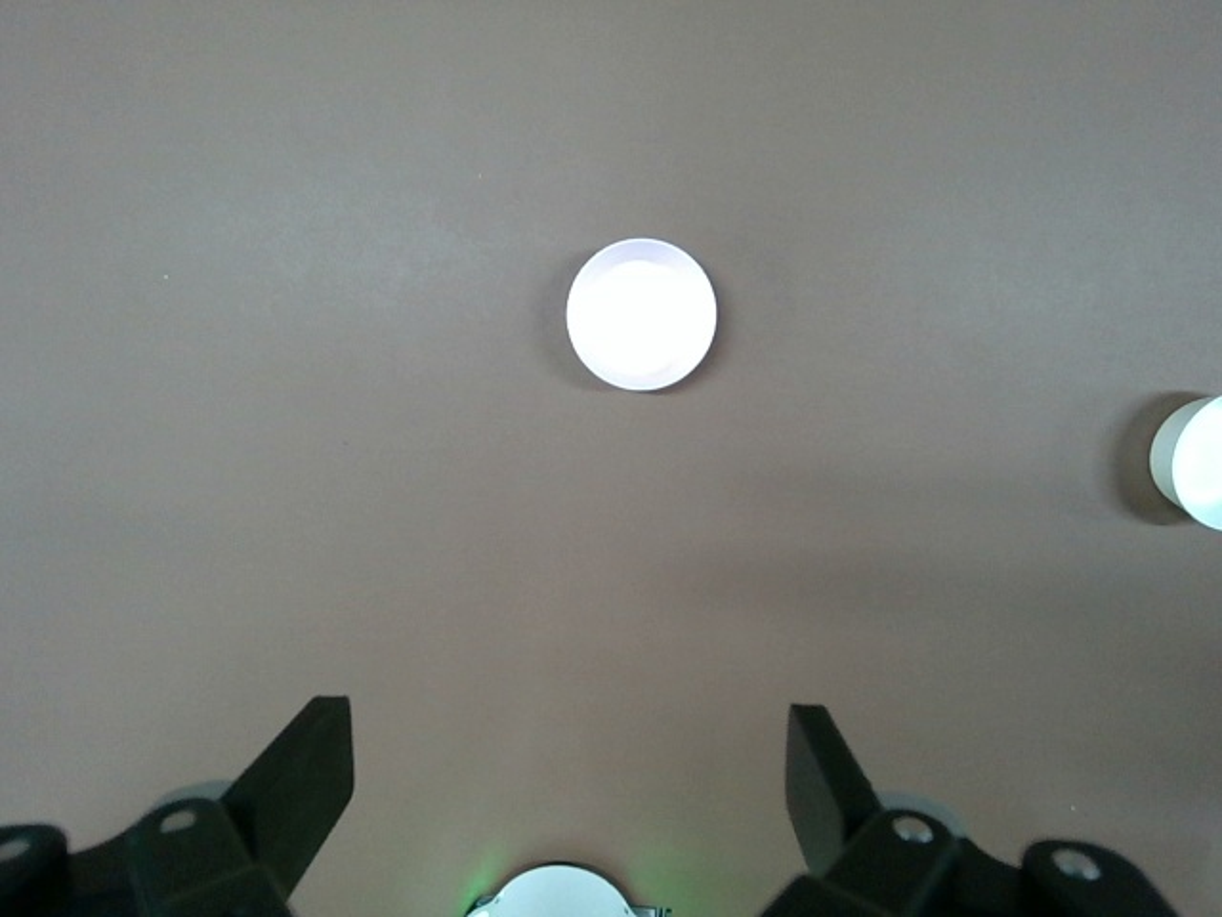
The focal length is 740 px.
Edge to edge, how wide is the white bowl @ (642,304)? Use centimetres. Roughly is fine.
12
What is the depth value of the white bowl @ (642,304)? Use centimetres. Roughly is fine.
63
